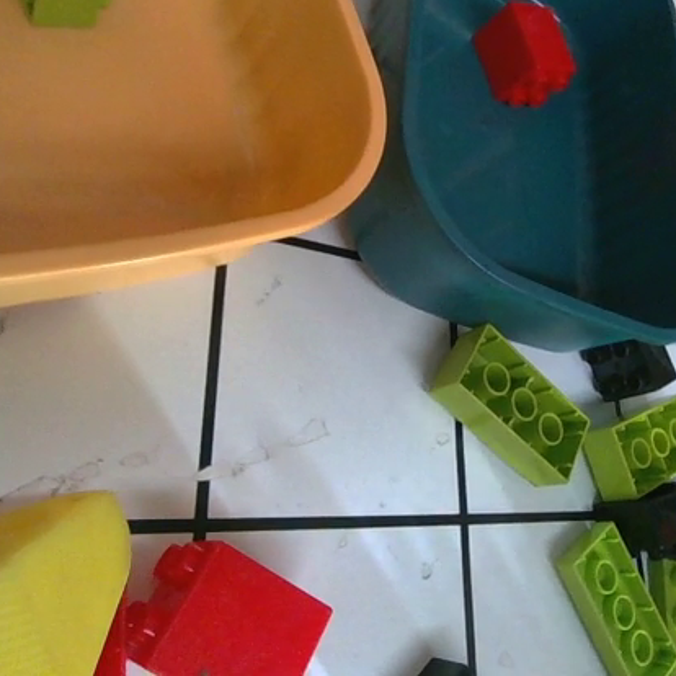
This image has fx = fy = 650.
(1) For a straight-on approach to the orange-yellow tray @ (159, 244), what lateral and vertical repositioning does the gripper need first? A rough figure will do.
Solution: Left by 0.06 meters, up by 0.02 meters
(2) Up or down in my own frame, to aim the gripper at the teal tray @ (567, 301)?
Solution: Down
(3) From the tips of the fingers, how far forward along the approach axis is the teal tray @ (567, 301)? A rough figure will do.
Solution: 0.13 meters
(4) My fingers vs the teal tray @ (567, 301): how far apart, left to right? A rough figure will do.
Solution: Right by 0.04 meters
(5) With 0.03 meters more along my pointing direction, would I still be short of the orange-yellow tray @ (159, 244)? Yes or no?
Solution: Yes
